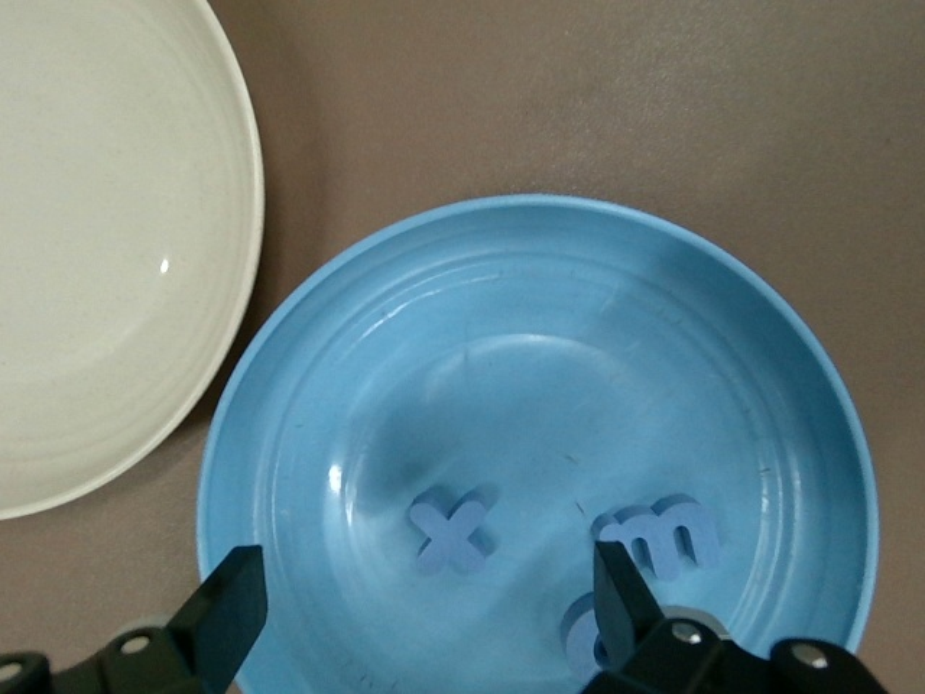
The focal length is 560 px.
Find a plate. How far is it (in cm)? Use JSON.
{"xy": [549, 334], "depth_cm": 18.0}
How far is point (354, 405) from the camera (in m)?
0.183
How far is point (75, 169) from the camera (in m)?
0.185
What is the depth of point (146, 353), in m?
0.187
